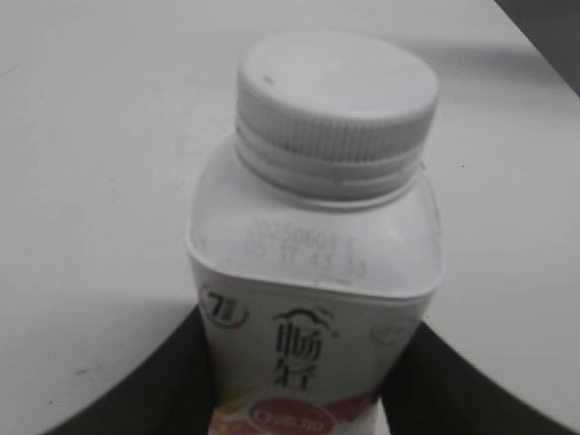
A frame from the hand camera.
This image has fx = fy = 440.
what is distance of the spot at column 286, row 301 to the camera
I need it in cm. Roughly is fine. Just the number.
=> 9
Which is at less depth: the spot at column 576, row 34 or the spot at column 573, row 304?
=> spot at column 573, row 304
What's the range from the camera to the spot at column 486, row 111, in cm? Roughly is fine. Just the number.
=> 34
Report the depth value at the spot at column 89, row 238. I need it in cm. Roughly is fine. Just the number.
=> 22
What's the z-distance of the spot at column 459, row 285 from the camera, in cm? Roughly is fine. Just the number.
=> 21
Judging from the image, how far is the spot at column 286, row 301 from the spot at column 89, row 238, in cm? Roughly is fine. Just the number.
=> 16
Given 60 cm, is the spot at column 546, row 154 nearer the camera than that? Write 1 for yes and 0 for no.
=> 1
